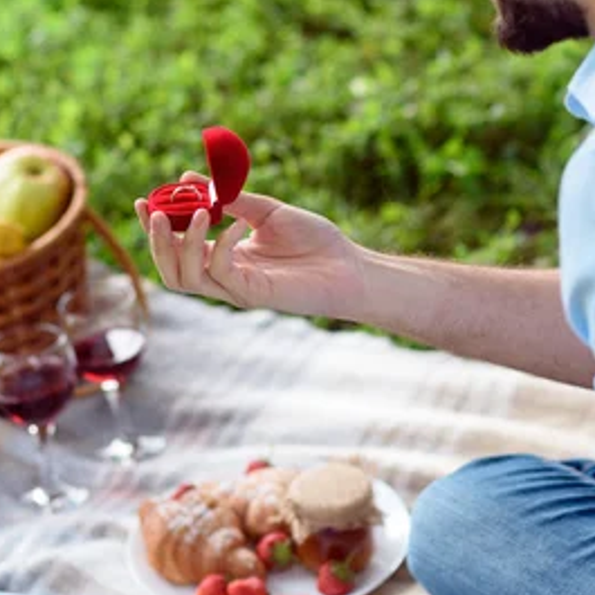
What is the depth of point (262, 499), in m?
2.670
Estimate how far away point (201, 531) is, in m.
2.572
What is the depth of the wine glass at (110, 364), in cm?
297.3
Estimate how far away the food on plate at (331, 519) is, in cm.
256.6
